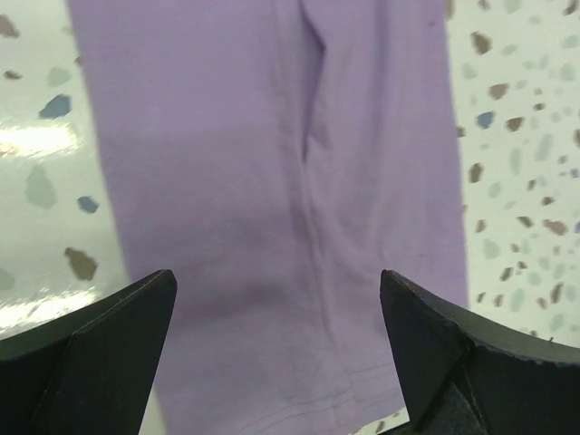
quick q: pixel <56, 215> under 4.1 inches from the cam?
no
Need the farther of pixel <397, 223> and pixel <61, 15> from the camera.
pixel <397, 223>
Tell me the distance from the camera to the cloth at <272, 181>. Give it in inches.
8.4 inches
Tell me the distance between pixel <222, 16> and pixel <61, 15>. Give it in inches.
3.1 inches
Compute the depth of pixel <406, 235> in camera coordinates. Give it in inches.
9.9 inches
What's the depth to pixel <49, 297>? Give it in inches.
6.9 inches
Can you tell how far pixel <222, 16> is from the camera? Give it in inches.
7.7 inches
Camera distance of pixel <110, 292>? Give it in inches.
7.3 inches
